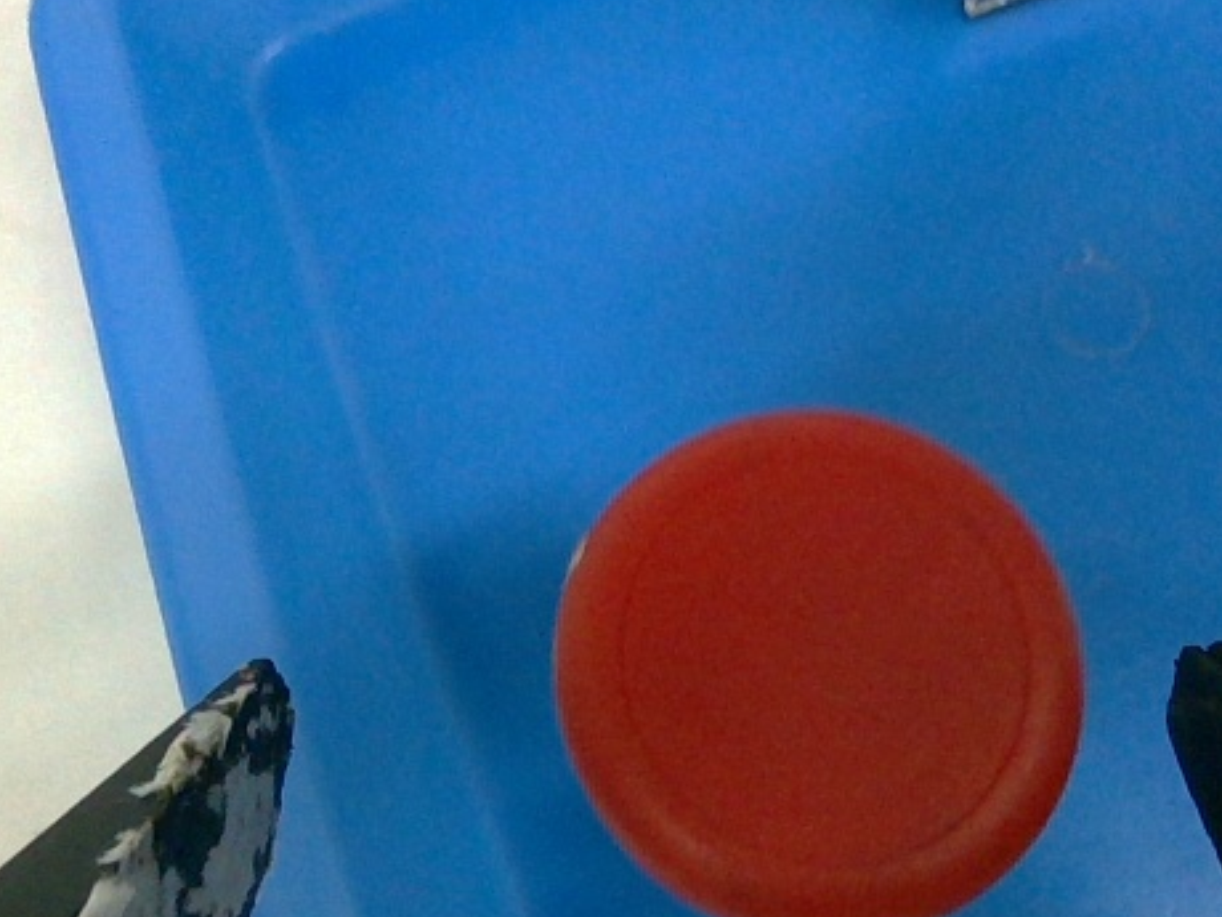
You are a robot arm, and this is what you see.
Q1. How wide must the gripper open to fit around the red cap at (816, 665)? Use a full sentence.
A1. The width across the red cap at (816, 665) works out to 39 millimeters.

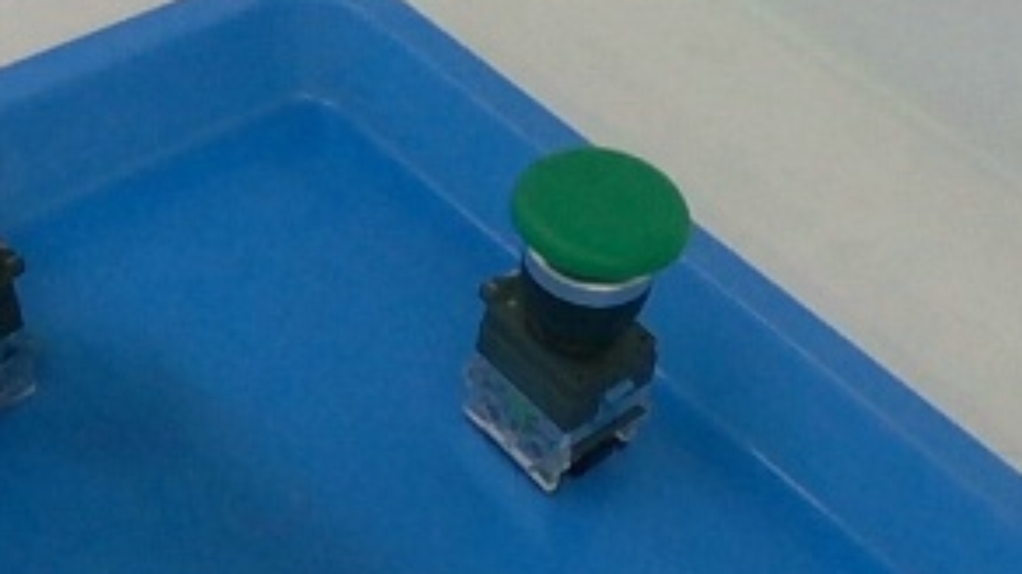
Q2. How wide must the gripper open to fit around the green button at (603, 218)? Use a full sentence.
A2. The width across the green button at (603, 218) works out to 37 millimeters.

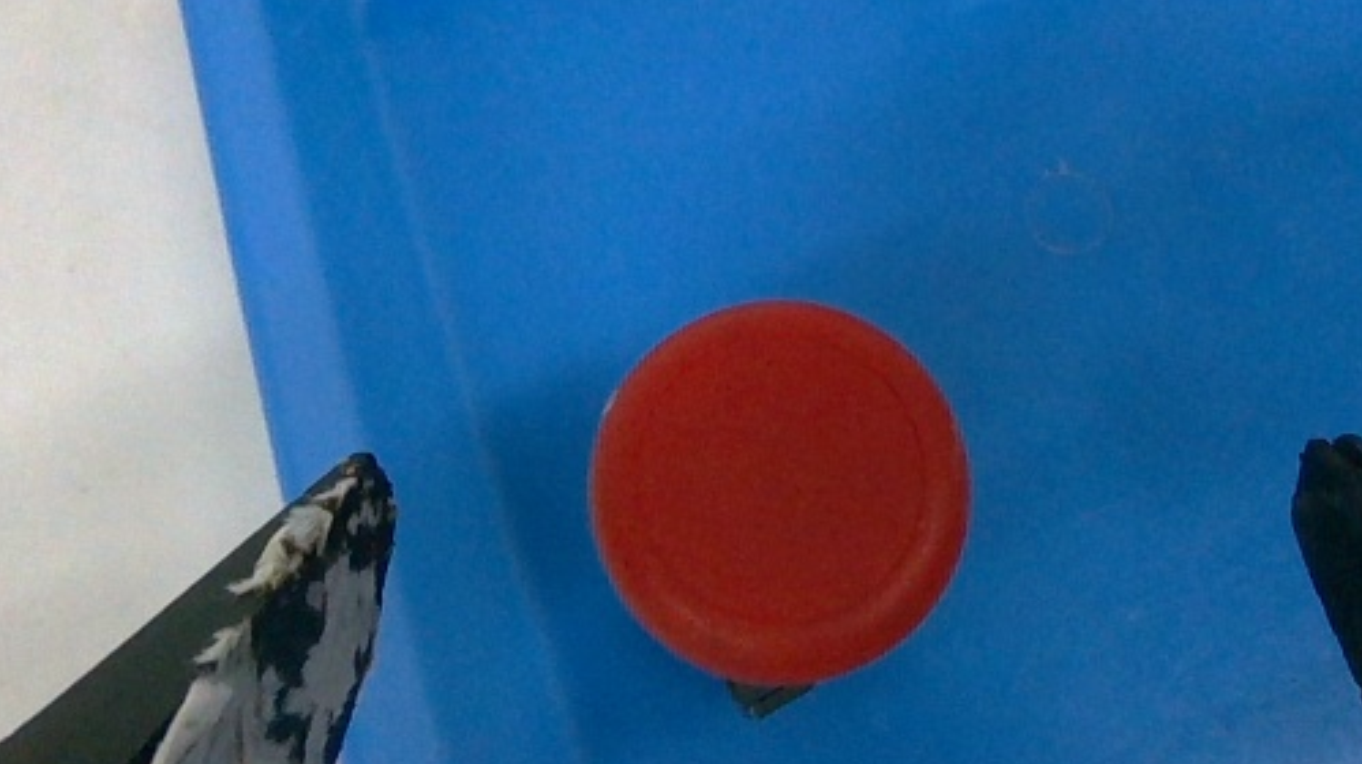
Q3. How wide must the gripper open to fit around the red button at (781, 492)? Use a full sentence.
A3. The width across the red button at (781, 492) works out to 39 millimeters.

